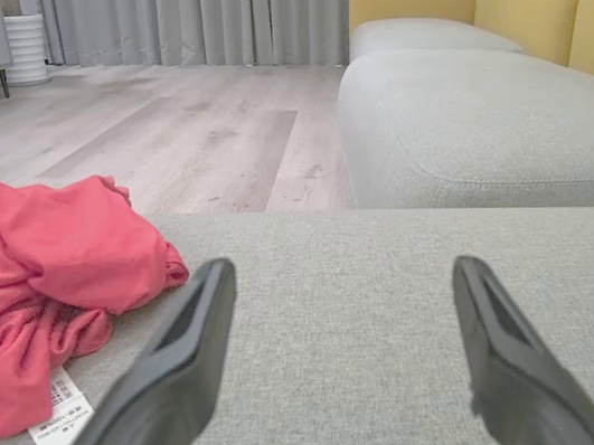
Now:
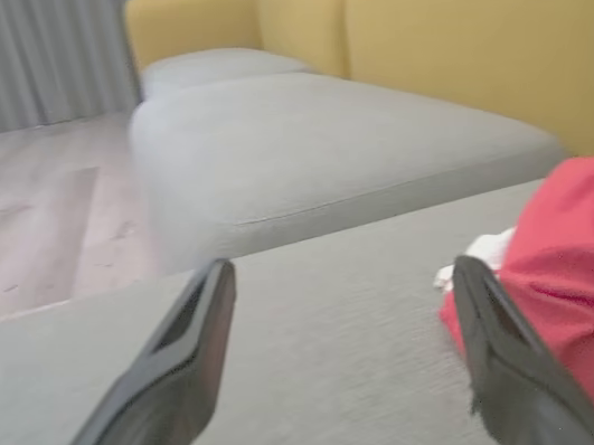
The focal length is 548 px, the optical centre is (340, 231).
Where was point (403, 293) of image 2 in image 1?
out of view
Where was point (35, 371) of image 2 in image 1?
[298, 252]
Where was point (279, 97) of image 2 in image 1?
[498, 72]
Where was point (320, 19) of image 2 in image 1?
[549, 3]
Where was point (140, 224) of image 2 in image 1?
[328, 169]
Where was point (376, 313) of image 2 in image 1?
out of view
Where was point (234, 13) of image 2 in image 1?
out of view
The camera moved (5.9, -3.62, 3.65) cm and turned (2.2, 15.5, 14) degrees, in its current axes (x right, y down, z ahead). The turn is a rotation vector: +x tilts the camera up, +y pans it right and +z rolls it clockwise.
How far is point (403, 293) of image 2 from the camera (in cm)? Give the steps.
In image 1: out of view, so can't triangulate
Depth ≈ 34.4 cm
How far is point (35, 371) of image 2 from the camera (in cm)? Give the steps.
In image 1: (298, 252)
Lens distortion: small
With the camera's turn undone = (298, 252) rotated by (-2.2, -15.5, -14) degrees = (153, 304)
Parallax in x = 153 - 35 = 118 px
Pixels from centre = 153 - 340 = -187 px
Depth = (focal length * move right - pixels from centre * move ahead) / parallax = (548 * 5.9 - (-187) * 3.65) / 118 = (3233.2 - (-682.55)) / 118 = 3915.75 / 118 = 33.2 cm
